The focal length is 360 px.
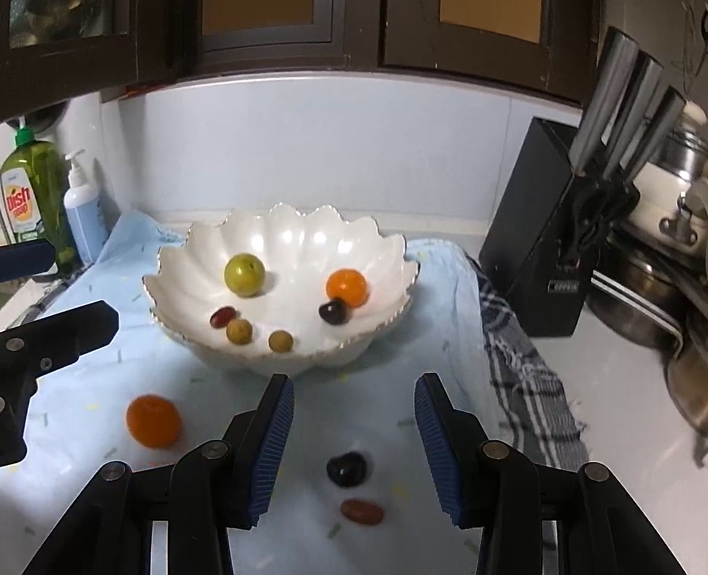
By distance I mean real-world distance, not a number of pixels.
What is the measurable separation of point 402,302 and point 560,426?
0.189 m

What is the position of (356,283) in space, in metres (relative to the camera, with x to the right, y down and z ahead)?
(0.002, -0.005, 0.377)

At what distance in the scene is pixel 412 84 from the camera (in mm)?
390

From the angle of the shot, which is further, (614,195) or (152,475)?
(614,195)

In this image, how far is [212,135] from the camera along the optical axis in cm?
42.2

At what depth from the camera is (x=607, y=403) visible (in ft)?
0.938

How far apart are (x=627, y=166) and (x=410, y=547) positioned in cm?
35.5

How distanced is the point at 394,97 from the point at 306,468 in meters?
0.416

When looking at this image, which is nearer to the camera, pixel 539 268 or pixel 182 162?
pixel 539 268

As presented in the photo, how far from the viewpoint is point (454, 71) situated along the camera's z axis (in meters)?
0.431

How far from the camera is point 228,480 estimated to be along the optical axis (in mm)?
69

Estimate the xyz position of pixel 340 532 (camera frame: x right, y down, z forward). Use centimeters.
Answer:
(-0.9, 16.2, 19.5)

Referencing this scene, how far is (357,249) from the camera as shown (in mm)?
437

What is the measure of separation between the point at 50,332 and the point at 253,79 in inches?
16.08

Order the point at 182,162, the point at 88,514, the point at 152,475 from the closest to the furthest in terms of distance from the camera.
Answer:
the point at 88,514, the point at 152,475, the point at 182,162

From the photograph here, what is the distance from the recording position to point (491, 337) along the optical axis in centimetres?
37.0

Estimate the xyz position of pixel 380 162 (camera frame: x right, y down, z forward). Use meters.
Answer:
(0.035, -0.166, 0.451)

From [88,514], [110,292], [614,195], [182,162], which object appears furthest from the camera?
[182,162]

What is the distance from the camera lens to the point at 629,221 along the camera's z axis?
336 millimetres

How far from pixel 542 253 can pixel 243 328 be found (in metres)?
0.306

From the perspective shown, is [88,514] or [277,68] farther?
[277,68]

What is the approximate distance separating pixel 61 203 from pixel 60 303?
156 mm

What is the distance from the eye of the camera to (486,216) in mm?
494
